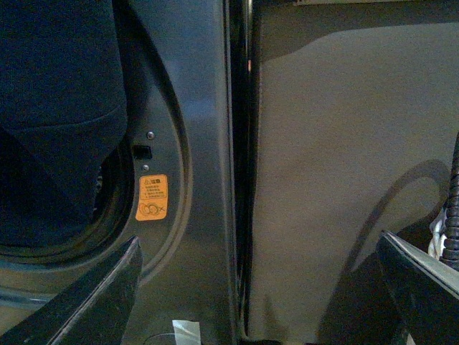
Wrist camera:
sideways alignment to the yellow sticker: 0.095 meters left
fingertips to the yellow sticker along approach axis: 0.188 meters
